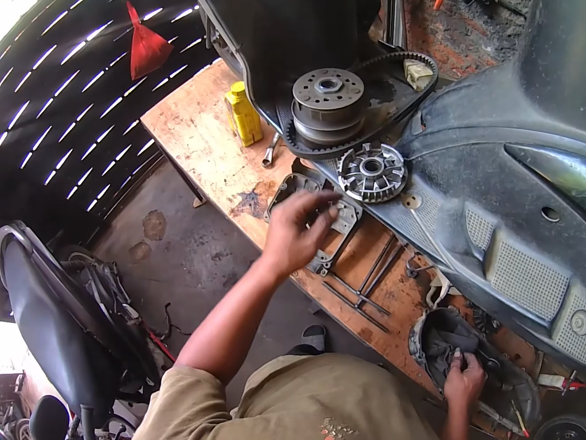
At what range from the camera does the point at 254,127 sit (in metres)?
0.679

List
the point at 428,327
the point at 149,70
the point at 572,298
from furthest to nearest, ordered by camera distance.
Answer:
the point at 149,70 → the point at 428,327 → the point at 572,298

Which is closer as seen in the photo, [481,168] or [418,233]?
[481,168]

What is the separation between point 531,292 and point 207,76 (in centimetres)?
105.8

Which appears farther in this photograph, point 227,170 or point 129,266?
point 129,266

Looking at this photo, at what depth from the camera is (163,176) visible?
1.537 metres

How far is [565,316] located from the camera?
161 mm

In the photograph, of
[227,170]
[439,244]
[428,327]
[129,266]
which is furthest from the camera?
[129,266]

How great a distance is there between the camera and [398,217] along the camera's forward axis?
351 millimetres

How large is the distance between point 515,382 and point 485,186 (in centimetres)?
61.1

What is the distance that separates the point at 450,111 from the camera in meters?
0.285

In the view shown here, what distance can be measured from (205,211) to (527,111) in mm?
1476

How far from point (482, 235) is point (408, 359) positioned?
0.427 m

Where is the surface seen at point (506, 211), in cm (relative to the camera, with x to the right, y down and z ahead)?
(22.9, -1.3, 22.9)

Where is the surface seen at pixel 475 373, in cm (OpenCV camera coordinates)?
(32.6, 28.4, 35.6)

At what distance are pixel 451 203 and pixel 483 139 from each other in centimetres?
10.4

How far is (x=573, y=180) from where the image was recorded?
0.441ft

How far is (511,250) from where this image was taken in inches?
9.24

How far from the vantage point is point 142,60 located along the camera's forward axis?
0.917 meters

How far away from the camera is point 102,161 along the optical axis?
127.0 centimetres

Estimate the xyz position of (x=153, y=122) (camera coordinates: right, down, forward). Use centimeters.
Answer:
(-47.8, -32.7, 78.7)

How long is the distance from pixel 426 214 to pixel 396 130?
0.596 ft

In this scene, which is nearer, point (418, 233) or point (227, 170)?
point (418, 233)
